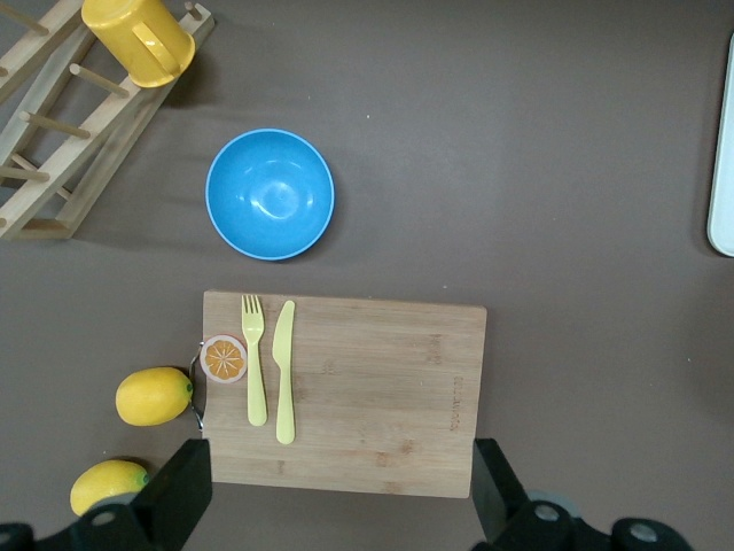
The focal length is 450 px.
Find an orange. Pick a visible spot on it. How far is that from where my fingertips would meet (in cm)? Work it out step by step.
Where the fingertips would meet: at (342, 448), depth ≈ 16.4 cm
Orange: at (223, 356), depth ≈ 52.3 cm
Forward = object depth − fingertip depth = 52.3 − 16.4 = 35.9 cm
Right of the fingertips ≈ -16.4 cm
Down from the fingertips ≈ 2.7 cm
Straight-line distance = √(forward² + right² + down²) = √(35.9² + (-16.4)² + 2.7²) = 39.6 cm
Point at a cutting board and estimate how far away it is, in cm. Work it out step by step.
Position in the image: (388, 372)
Edge pixels: (207, 386), (477, 402)
Size in the image = √((477 − 207)² + (402 − 386)²) = 270 px
Physical size ≈ 32.4 cm
Distance from the camera = focal length × physical size / size in the image = 450 × 32.4 / 270 = 54.0 cm
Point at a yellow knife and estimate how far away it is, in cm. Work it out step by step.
Position in the image: (283, 327)
Edge pixels: (283, 304), (283, 443)
Size in the image = 443 − 304 = 139 px
Physical size ≈ 17.0 cm
Distance from the camera = focal length × physical size / size in the image = 450 × 17.0 / 139 = 55.0 cm
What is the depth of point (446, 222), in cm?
51.9
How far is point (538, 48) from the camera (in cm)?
49.5
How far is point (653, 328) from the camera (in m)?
0.53
